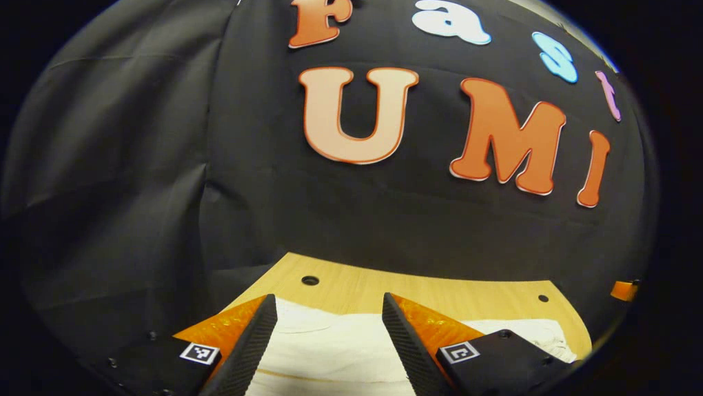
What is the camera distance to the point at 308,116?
0.566 metres

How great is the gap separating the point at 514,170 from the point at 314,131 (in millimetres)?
570

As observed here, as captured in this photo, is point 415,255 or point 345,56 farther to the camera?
point 415,255

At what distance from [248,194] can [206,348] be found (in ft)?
2.229

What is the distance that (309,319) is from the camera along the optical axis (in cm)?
44.3

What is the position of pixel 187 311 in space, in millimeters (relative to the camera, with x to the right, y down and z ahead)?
(-595, 485, 546)

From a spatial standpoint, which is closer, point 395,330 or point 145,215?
point 395,330

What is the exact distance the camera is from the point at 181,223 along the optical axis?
553 mm

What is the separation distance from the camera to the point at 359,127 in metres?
0.552

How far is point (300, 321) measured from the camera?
1.427 feet

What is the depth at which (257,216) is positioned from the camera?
71.0 centimetres

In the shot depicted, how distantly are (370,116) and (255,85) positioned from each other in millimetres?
374

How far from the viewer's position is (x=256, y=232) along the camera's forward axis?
73.2 centimetres

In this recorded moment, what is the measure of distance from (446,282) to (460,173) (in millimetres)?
445

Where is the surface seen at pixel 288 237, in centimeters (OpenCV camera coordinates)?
(-22.4, 16.2, 75.3)

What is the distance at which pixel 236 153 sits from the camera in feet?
2.061

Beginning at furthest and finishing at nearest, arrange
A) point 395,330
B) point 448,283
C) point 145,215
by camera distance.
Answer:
1. point 448,283
2. point 145,215
3. point 395,330

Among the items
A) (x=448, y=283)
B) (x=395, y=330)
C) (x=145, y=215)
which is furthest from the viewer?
(x=448, y=283)

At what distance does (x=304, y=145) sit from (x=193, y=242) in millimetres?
528

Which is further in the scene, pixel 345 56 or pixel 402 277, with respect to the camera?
pixel 402 277

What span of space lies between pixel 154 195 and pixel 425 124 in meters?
0.808

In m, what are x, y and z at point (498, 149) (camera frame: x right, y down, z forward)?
(0.389, -0.144, 0.472)

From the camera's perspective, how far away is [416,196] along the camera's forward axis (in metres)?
0.592
